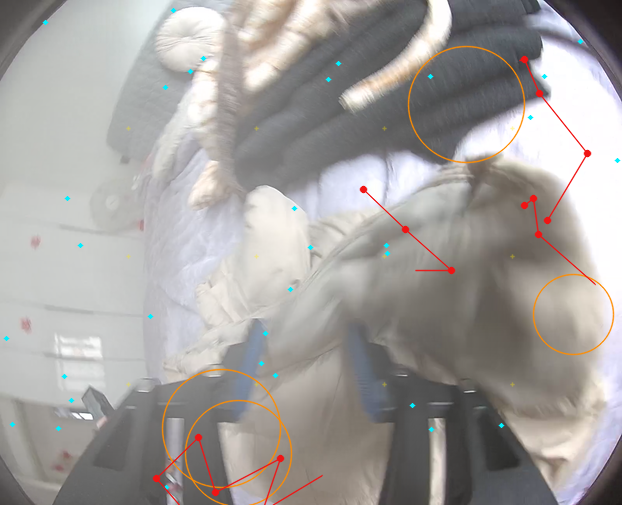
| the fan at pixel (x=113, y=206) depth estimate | 1139 mm |
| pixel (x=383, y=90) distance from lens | 140 mm |
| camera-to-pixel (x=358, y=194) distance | 202 mm |
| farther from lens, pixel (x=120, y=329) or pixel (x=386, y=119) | Pixel (x=120, y=329) |
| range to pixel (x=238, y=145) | 238 mm |
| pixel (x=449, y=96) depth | 118 mm |
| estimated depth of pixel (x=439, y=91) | 118 mm |
